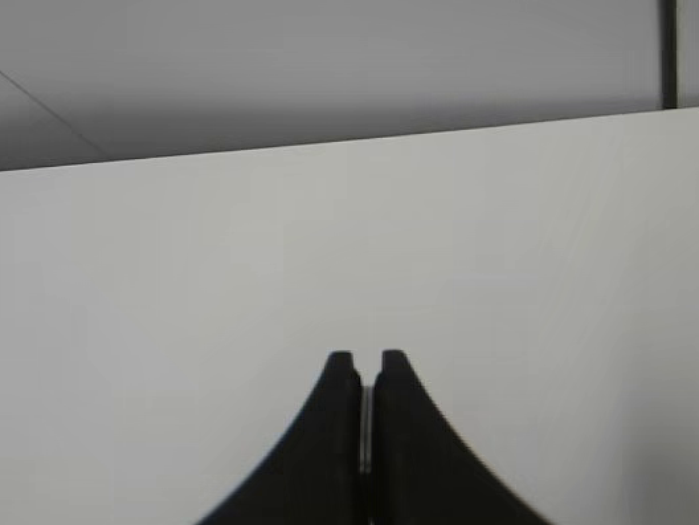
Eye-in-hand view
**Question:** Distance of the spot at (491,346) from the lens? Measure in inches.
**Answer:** 11.0 in

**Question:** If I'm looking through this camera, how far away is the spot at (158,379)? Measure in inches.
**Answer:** 13.6 in

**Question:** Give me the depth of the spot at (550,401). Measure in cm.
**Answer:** 25.9 cm

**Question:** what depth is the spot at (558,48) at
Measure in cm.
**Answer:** 31.1 cm

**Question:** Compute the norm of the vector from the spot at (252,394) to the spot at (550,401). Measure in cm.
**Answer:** 14.1 cm

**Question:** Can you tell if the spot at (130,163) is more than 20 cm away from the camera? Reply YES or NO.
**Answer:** YES

